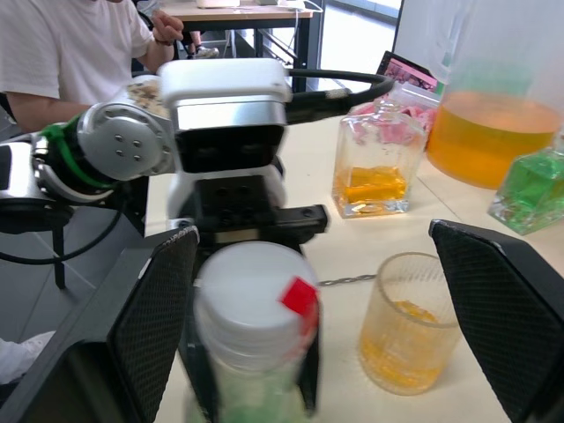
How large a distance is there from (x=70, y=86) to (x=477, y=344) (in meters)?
1.02

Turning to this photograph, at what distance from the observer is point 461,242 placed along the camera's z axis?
0.09 metres

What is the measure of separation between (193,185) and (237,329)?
0.278 ft

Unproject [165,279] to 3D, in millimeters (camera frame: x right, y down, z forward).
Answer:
(-26, 16, 75)

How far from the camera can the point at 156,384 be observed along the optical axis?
7.0cm

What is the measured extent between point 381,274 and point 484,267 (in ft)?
0.56

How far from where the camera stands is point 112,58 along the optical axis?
0.90 m

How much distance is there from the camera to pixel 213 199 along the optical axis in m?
0.15

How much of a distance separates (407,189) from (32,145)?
0.39 meters

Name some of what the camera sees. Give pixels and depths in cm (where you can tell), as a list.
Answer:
- cap (251, 300): 9.8 cm
- person (71, 53): 83.8 cm
- glass (410, 322)
- square bottle (374, 172): 41.7 cm

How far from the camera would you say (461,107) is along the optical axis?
0.49 meters

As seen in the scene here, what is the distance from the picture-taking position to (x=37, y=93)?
0.79 meters

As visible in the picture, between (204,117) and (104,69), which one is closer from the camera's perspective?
(204,117)

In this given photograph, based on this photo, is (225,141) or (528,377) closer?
(528,377)

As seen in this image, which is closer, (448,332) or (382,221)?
(448,332)

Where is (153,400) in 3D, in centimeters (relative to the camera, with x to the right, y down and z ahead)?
(-2.6, 3.9, 6.9)

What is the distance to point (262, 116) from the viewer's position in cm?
12.1

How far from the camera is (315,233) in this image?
0.16 m
